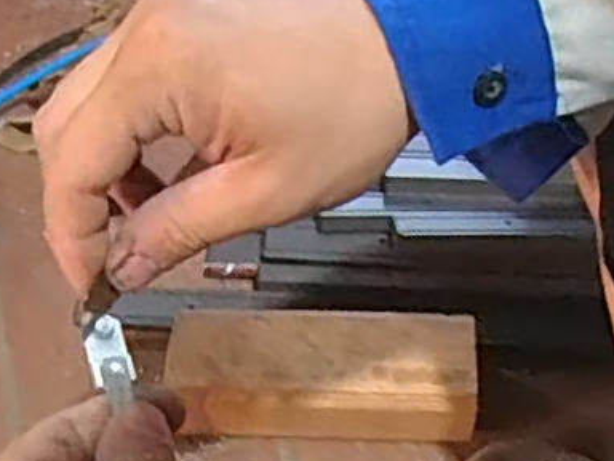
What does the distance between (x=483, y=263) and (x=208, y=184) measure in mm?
531

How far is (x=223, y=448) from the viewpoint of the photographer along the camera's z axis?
0.78 metres

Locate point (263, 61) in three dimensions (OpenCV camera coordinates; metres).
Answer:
(-0.013, -0.052, 0.294)

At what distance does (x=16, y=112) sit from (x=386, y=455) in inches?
19.75

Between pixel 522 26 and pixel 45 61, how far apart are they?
0.78 m

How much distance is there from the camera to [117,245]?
327 mm

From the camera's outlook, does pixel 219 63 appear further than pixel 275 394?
No

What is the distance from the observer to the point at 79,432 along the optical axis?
0.997 feet

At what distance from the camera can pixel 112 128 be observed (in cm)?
29.7

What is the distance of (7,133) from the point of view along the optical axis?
0.95 m

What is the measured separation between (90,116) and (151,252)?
55mm

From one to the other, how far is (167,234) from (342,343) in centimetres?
42.7

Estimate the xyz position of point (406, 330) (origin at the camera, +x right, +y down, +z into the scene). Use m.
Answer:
(0.078, 0.078, 0.745)

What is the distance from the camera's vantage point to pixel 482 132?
317 millimetres

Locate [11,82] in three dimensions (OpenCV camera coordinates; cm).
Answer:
(-30.0, -15.1, 98.5)

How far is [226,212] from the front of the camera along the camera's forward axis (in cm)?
31.6

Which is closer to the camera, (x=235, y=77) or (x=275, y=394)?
(x=235, y=77)

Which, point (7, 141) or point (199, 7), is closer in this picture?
point (199, 7)

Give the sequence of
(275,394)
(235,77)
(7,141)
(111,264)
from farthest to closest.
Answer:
(7,141) > (275,394) > (111,264) > (235,77)

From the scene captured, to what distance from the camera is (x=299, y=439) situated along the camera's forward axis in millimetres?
778

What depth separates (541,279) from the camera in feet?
2.65

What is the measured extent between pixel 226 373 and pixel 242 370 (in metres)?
0.01

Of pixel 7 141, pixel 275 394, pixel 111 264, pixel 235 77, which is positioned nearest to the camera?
pixel 235 77
